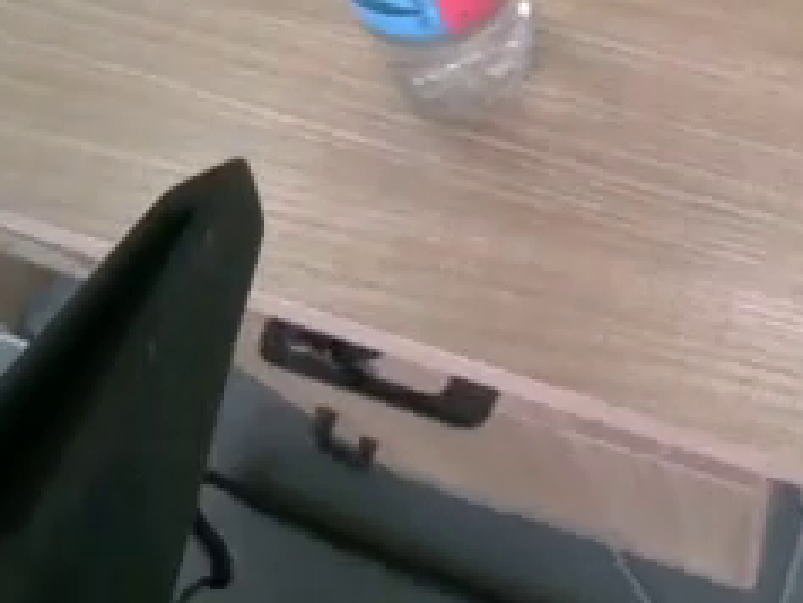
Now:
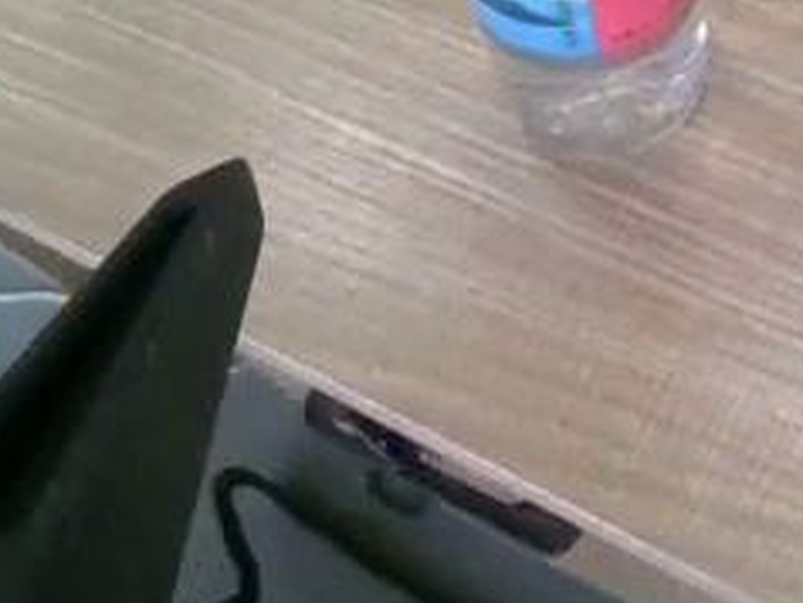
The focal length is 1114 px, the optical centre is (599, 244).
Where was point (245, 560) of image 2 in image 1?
[214, 545]
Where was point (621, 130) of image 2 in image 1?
[477, 88]
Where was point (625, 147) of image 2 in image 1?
[481, 101]
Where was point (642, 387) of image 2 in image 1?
[512, 271]
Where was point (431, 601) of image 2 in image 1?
[389, 560]
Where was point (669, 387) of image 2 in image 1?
[532, 268]
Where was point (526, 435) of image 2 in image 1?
[432, 316]
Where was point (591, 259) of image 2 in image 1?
[464, 185]
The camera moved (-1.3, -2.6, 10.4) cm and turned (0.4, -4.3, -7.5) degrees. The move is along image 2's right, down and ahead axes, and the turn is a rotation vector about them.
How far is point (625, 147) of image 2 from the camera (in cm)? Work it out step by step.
Same point in image 1: (481, 101)
Lens distortion: small
With the camera's turn undone = (481, 101) rotated by (-0.4, 4.3, 7.5) degrees = (584, 101)
Shift in y = 101 - 147 = -46 px
Pixels from centre = 101 - 244 = -143 px
Depth = (focal length * move down - pixels from centre * move ahead) / shift = (1114 * (-2.6) - (-143) * 10.4) / (-46) = (-2896.4 - (-1487.2)) / (-46) = -1409.2 / (-46) = 30.6 cm
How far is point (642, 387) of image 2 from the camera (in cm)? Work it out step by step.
Same point in image 1: (512, 271)
Lens distortion: small
With the camera's turn undone = (512, 271) rotated by (-0.4, 4.3, 7.5) degrees = (592, 273)
Shift in y = 273 - 387 = -114 px
Pixels from centre = 273 - 244 = 29 px
Depth = (focal length * move down - pixels from centre * move ahead) / shift = (1114 * (-2.6) - 29 * 10.4) / (-114) = (-2896.4 - 301.6) / (-114) = -3198 / (-114) = 28.1 cm
